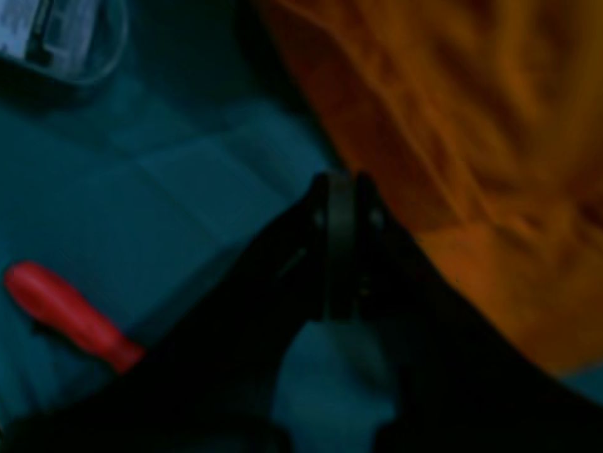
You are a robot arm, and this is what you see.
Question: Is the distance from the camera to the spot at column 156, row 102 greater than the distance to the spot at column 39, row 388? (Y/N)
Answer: N

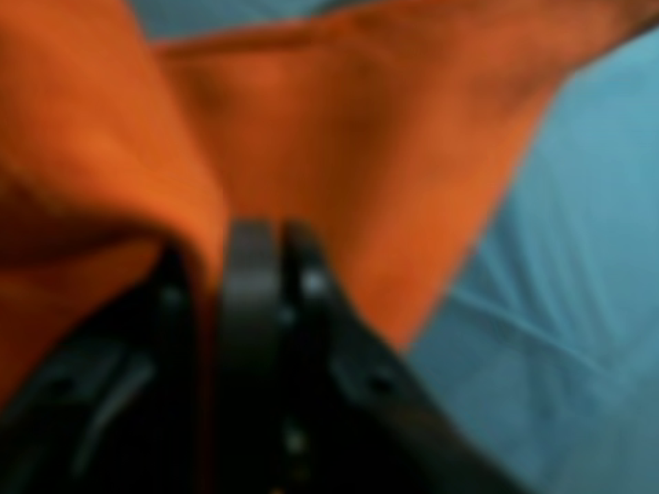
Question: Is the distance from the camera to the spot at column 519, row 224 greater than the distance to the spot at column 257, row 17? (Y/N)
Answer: Y

